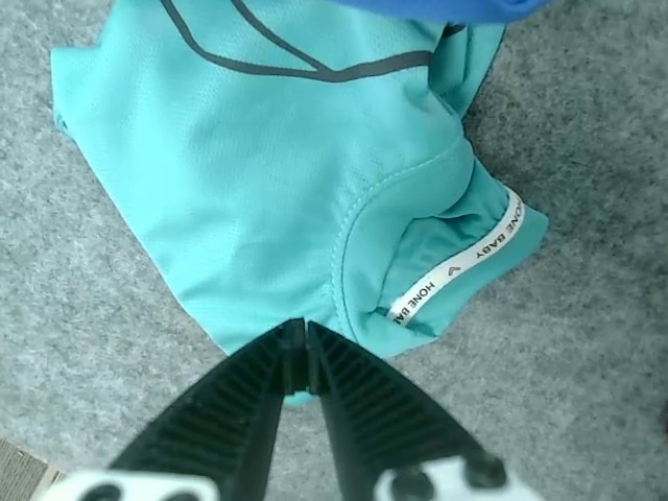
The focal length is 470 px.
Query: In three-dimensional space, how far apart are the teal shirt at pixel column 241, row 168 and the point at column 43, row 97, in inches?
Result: ~4.1 in
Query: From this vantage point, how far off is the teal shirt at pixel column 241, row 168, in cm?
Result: ~15.8 cm
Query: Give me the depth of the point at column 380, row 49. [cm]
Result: ~13.6 cm
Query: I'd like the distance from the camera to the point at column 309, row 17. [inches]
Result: ~5.4 in
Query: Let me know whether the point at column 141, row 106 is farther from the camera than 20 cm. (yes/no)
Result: No
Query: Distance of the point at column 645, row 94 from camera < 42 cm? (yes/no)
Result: Yes
